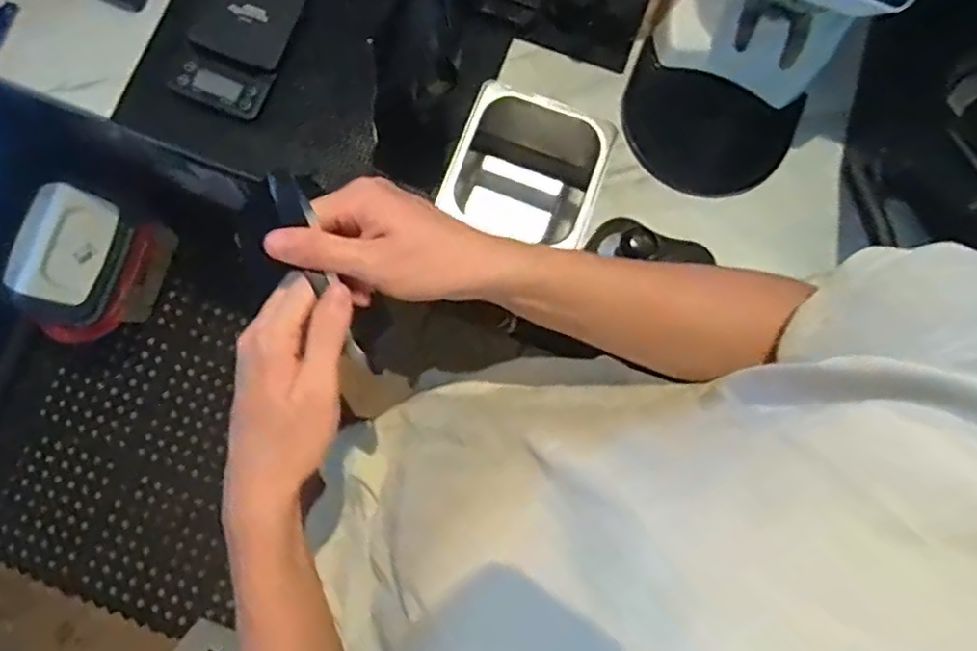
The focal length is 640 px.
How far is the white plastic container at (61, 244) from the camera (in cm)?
121.9
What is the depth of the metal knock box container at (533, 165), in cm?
76.1
